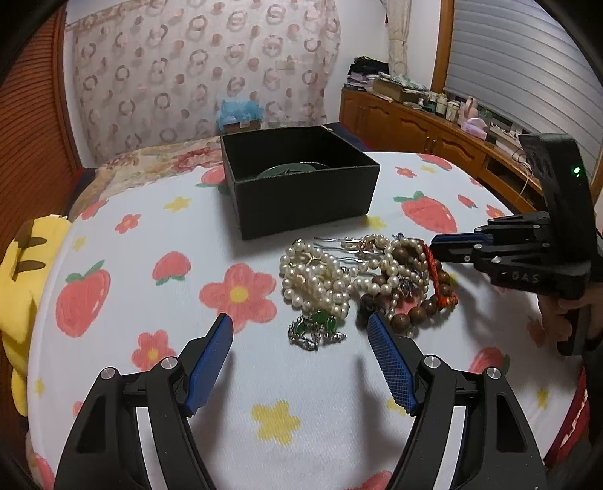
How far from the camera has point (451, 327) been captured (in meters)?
0.15

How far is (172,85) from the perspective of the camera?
124.7 centimetres

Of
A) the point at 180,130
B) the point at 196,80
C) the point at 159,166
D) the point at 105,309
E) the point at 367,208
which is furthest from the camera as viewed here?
the point at 180,130

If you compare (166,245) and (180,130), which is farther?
(180,130)

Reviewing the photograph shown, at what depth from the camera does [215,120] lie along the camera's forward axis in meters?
1.65

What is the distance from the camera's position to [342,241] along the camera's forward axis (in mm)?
200

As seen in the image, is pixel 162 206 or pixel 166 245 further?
pixel 162 206

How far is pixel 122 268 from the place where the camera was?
0.17 metres

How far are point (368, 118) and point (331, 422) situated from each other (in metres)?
2.07

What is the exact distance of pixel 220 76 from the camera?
138.3 cm

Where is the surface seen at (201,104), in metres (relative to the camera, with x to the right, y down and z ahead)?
(-0.830, -1.258, 1.493)

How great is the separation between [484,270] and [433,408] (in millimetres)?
127

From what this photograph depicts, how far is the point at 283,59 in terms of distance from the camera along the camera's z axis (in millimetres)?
1430

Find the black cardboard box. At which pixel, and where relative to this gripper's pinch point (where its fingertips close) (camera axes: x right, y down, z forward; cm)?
(302, 204), offset (0.1, -7.8, 5.7)

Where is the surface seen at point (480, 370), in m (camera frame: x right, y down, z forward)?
(0.134, 0.085, 0.119)

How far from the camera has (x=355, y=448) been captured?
0.09 metres

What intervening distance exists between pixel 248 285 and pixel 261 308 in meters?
0.02

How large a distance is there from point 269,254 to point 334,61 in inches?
88.79
